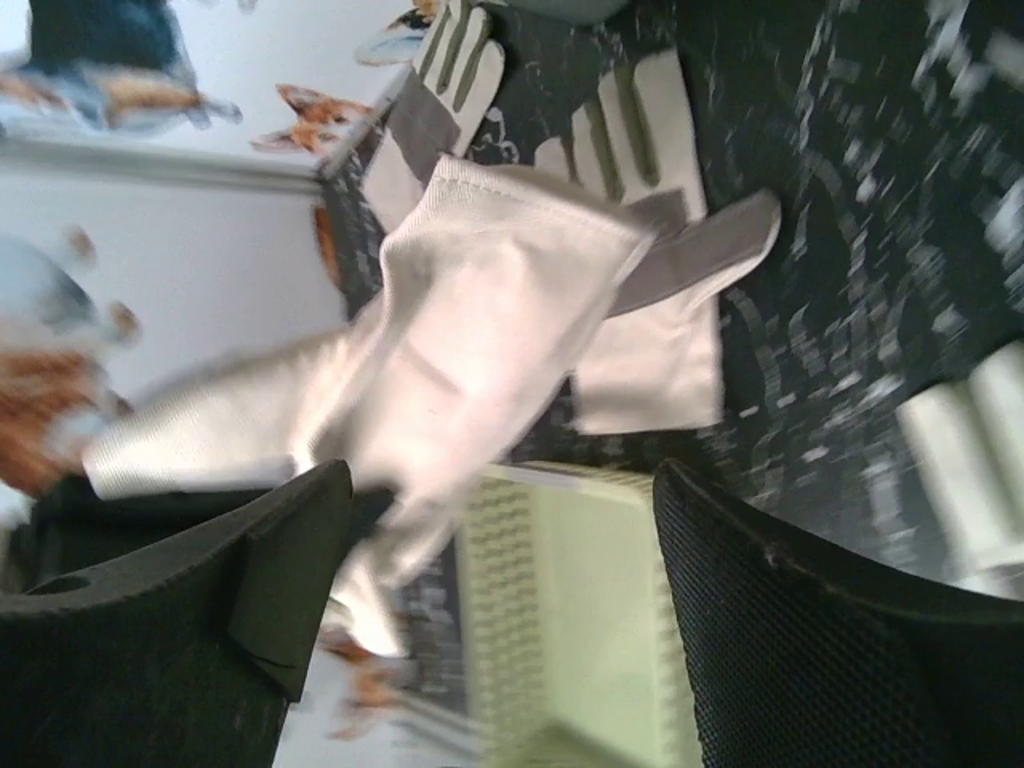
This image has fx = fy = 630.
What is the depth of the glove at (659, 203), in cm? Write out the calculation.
Physical span ≈ 25.3 cm
Edges: (639, 62), (693, 428)
Span in the image = √((693 - 639)² + (428 - 62)²) = 370 px
Distance = focal length × physical span / span in the image = 630 × 25.3 / 370 = 43.1 cm
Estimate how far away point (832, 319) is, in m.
0.361
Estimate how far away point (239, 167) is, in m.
0.844
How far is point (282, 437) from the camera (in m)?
0.228
